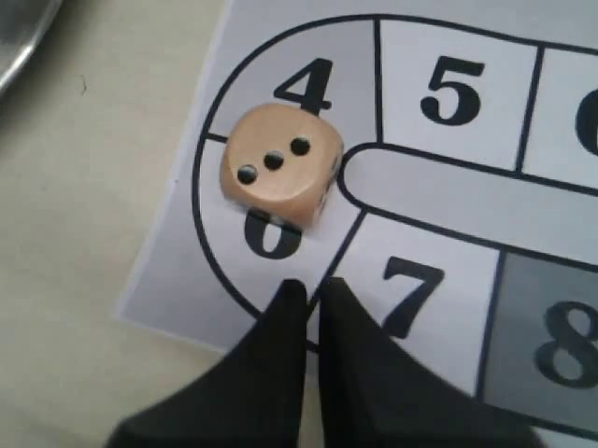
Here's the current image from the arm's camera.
Operator: Which object has the greater depth, the die or the board?
Robot: The board
Operator: Find the true width of the die. No need to be exact.
Robot: 0.03 m
Operator: I need the actual distance from the die at (279, 173) to the board at (440, 200), not the on-screen one. No need to be exact.
Robot: 0.06 m
